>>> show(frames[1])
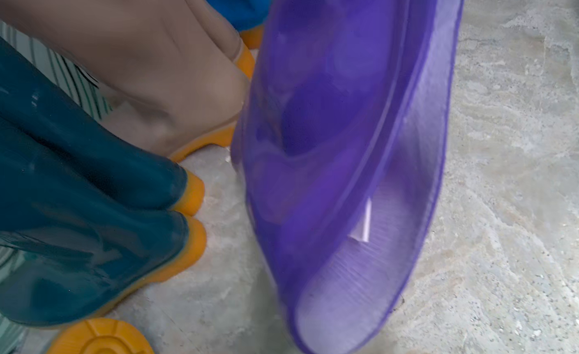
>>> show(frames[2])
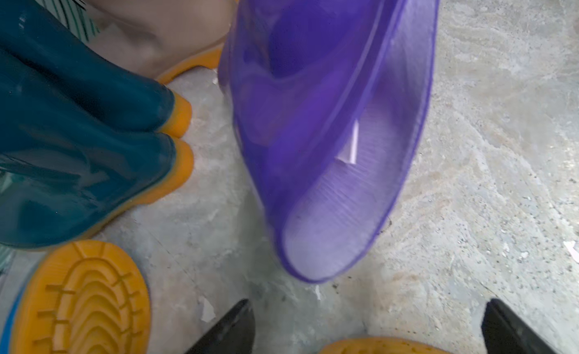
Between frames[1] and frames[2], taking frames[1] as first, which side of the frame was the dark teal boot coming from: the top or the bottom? the bottom
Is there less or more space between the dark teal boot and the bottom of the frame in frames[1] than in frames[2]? less
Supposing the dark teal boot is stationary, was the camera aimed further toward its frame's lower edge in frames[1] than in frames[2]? no
